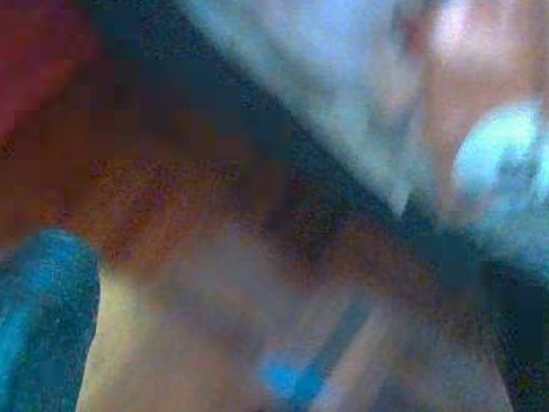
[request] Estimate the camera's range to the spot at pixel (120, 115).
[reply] 72.5 centimeters.
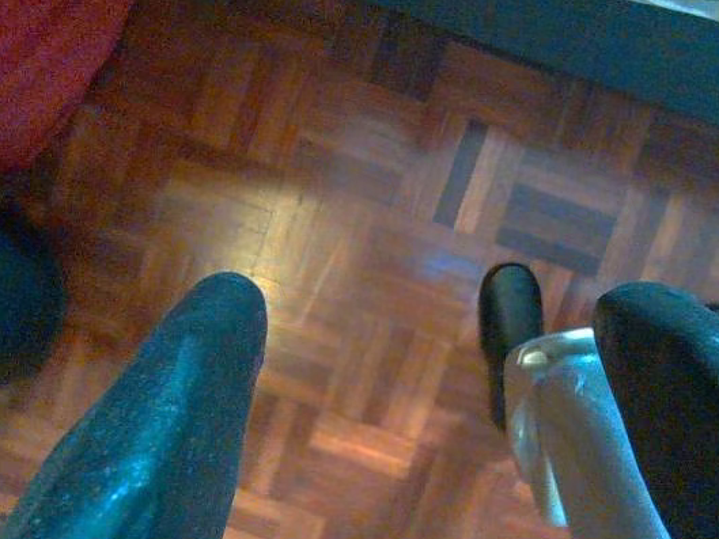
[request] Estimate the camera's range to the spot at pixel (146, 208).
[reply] 66.6 centimeters.
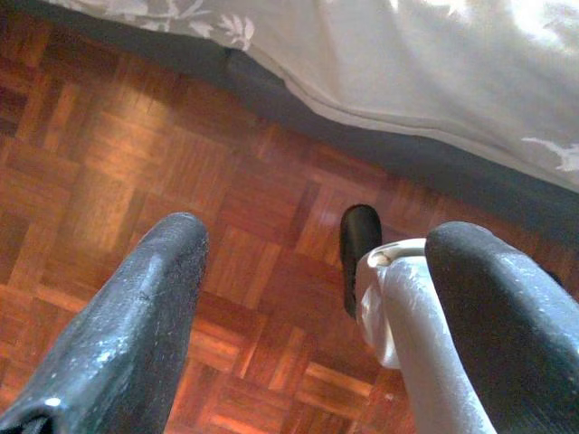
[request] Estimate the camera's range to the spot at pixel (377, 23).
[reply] 25.6 centimeters.
